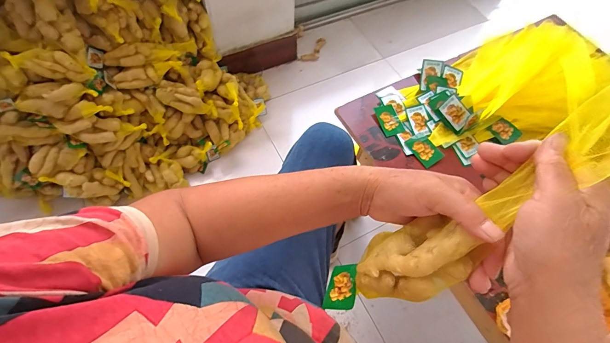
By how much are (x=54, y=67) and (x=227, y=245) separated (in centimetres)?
74.9

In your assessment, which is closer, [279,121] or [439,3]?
[279,121]

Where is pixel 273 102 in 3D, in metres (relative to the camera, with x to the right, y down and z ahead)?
(-0.115, -0.257, 1.176)

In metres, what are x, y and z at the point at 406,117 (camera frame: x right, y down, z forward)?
(0.182, -0.098, 0.569)

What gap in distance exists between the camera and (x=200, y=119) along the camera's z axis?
99.8cm

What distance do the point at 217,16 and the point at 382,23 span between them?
0.797m

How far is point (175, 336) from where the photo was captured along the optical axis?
0.212 m

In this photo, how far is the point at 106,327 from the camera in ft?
0.647

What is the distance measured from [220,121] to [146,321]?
0.856m

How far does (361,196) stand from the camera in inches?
11.65

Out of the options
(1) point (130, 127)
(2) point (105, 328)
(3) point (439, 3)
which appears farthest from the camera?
(3) point (439, 3)

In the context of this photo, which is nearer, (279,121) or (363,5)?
(279,121)

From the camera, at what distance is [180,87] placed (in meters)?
0.901

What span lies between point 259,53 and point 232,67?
0.117 m

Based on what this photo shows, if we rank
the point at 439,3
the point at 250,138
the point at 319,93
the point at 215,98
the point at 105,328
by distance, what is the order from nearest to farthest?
the point at 105,328 → the point at 215,98 → the point at 250,138 → the point at 319,93 → the point at 439,3

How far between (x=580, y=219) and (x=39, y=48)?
3.385 ft

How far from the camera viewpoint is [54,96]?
0.766 meters

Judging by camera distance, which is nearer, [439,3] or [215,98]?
[215,98]

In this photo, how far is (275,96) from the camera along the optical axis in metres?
1.187

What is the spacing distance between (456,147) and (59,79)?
36.15 inches

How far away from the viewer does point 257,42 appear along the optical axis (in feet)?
3.754

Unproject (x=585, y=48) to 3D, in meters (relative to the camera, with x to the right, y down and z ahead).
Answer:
(0.580, -0.256, 0.655)

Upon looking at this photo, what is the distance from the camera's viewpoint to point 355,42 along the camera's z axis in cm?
137.3
